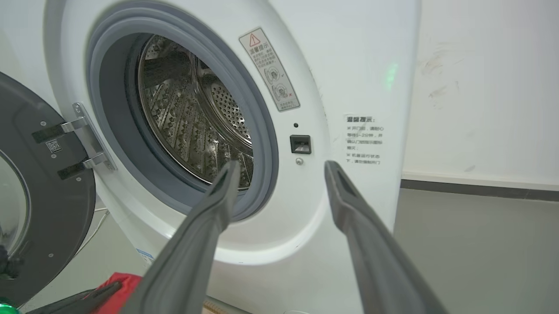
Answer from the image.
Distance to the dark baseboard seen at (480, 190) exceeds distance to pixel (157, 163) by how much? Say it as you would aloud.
Twenty-seven centimetres.
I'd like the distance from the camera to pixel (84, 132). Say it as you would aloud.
Forty centimetres.
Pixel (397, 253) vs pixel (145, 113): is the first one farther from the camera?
No.
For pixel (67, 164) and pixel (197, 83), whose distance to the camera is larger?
Pixel (197, 83).
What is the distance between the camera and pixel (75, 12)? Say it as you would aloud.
Twenty-seven centimetres.
